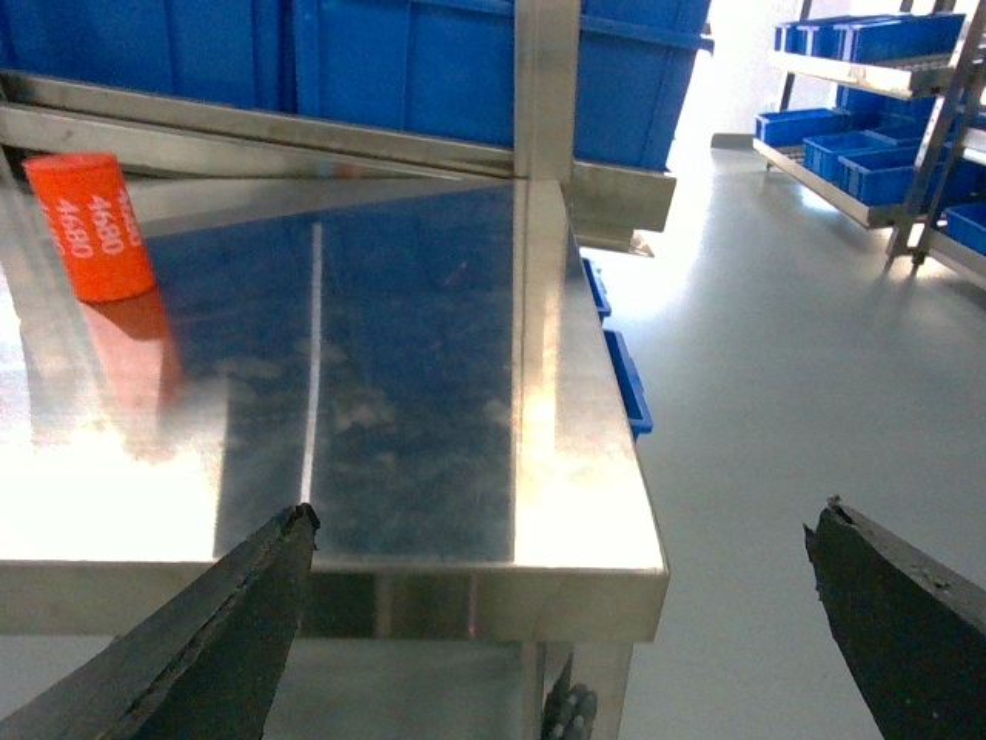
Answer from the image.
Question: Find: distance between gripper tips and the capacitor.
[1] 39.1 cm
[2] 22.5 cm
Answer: [1]

